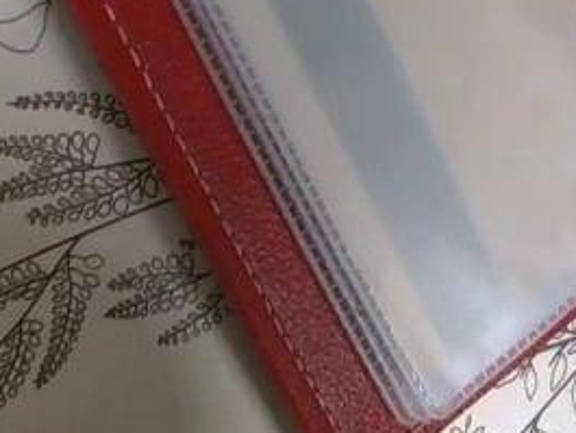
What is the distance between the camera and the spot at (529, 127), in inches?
4.8 inches.

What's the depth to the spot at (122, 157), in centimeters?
10.6 centimeters.

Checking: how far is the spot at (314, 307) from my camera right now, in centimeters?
11.0 centimeters.

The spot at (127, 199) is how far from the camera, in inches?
4.2 inches.

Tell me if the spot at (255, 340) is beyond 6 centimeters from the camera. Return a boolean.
True

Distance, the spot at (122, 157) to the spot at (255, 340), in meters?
0.029 meters.

